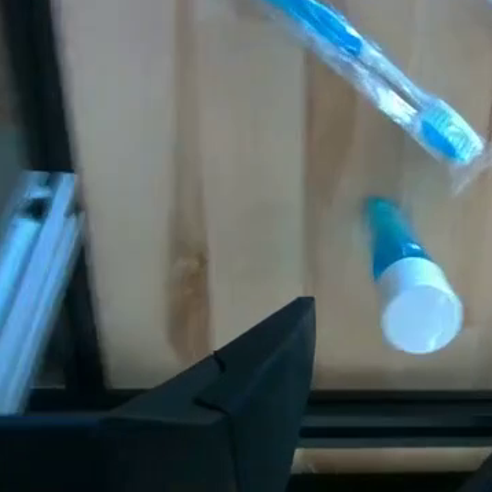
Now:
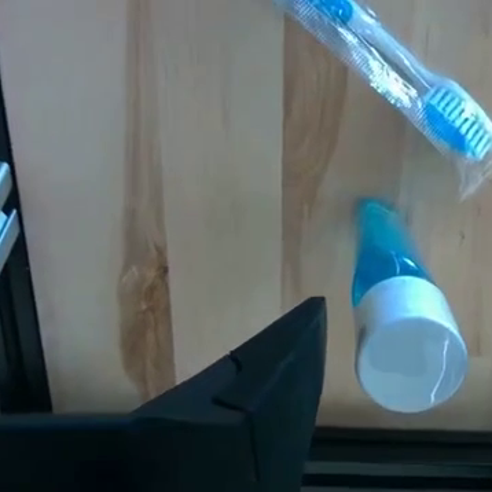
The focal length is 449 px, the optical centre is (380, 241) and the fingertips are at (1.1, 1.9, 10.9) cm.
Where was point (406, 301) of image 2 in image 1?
[414, 276]
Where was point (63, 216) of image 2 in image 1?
[121, 217]
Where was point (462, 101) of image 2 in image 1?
[451, 117]
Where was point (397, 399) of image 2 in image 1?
[412, 342]
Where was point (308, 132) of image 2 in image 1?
[325, 144]
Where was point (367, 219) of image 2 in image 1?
[378, 213]
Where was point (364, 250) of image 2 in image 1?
[379, 238]
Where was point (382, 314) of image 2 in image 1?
[397, 286]
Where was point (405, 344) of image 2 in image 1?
[418, 307]
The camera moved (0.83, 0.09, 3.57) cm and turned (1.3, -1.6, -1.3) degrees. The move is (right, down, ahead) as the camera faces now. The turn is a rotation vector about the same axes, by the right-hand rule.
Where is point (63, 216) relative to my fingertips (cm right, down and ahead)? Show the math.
Match in image 1: (121, 217)
Lens distortion: small
With the camera's turn undone = (121, 217) rotated by (-1.3, 1.6, 1.3) degrees = (138, 222)
Disparity in x = 138 − 63 = 75 px
Pixels from centre = 138 − 380 = -242 px
Depth = (focal length × move right − pixels from centre × move ahead) ÷ disparity = (449 × 0.83 − (-242) × 3.57) ÷ 75 = (372.67 − (-863.94)) ÷ 75 = 1236.61 ÷ 75 = 16.5 cm
Right of the camera ≈ -11.8 cm
Down from the camera ≈ -0.9 cm
Offset = (right, down, depth) − fingertips = (-11.8, -0.9, 16.5) − (1.1, 1.9, 10.9) = (-12.9, -2.8, 5.6) cm
Between the fingers? no
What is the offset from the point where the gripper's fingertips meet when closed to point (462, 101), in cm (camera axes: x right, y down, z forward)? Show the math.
Match in image 1: (451, 117)
Lens distortion: small
With the camera's turn undone = (451, 117) rotated by (-1.3, 1.6, 1.3) degrees = (466, 129)
Disparity in y = 129 − 101 = 28 px
Pixels from centre = 129 − 241 = -112 px
Depth = (focal length × move down − pixels from centre × move ahead) ÷ disparity = (449 × 0.09 − (-112) × 3.57) ÷ 28 = (40.41 − (-399.84)) ÷ 28 = 440.25 ÷ 28 = 15.7 cm
Right of the camera = (x − centre x) × depth ÷ focal length = (462 − 380) × 15.7 ÷ 449 = 2.9 cm
Down from the camera = (y − centre y) × depth ÷ focal length = (101 − 241) × 15.7 ÷ 449 = -4.9 cm
Offset = (right, down, depth) − fingertips = (2.9, -4.9, 15.7) − (1.1, 1.9, 10.9) = (1.8, -6.8, 4.8) cm
Between the fingers? no
